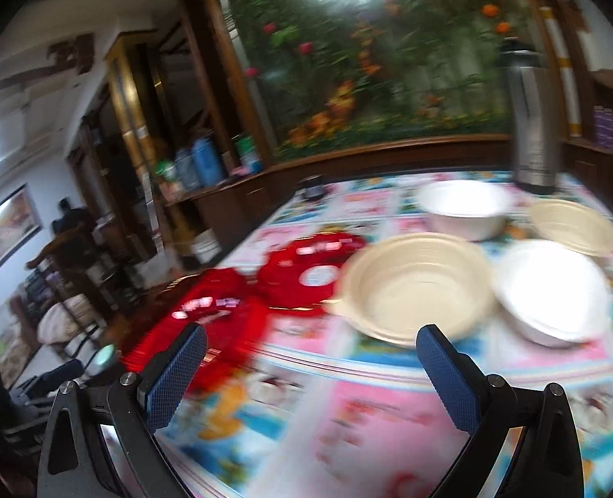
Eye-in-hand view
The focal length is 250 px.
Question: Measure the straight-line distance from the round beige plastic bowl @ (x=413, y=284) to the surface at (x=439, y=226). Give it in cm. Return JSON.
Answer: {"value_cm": 9.9}

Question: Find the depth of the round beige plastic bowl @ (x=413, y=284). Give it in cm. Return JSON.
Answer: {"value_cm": 25.8}

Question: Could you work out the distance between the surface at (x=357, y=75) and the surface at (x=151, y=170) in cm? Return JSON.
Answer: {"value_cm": 181.8}

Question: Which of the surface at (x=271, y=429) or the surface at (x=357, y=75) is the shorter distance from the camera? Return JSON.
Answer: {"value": "surface at (x=271, y=429)"}

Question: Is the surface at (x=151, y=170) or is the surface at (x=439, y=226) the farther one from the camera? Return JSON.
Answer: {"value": "surface at (x=151, y=170)"}

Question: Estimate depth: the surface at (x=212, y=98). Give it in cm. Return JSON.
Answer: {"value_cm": 136.1}

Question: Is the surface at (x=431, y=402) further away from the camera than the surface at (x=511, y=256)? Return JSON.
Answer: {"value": false}

